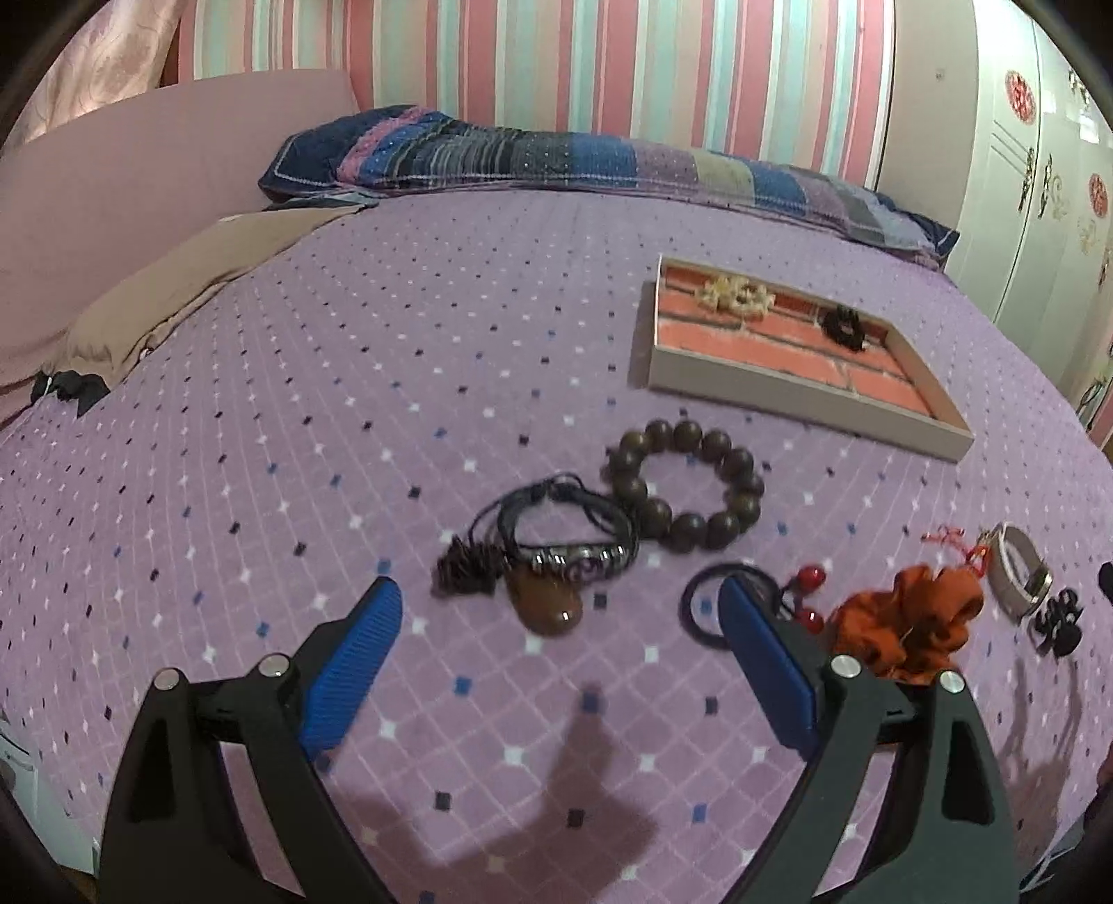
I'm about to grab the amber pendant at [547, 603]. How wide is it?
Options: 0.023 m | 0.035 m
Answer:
0.035 m
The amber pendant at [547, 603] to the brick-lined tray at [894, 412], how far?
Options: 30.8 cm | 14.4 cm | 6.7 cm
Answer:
30.8 cm
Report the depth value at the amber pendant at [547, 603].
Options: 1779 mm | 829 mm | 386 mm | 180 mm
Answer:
180 mm
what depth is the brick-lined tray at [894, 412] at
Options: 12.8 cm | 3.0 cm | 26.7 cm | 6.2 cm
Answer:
26.7 cm
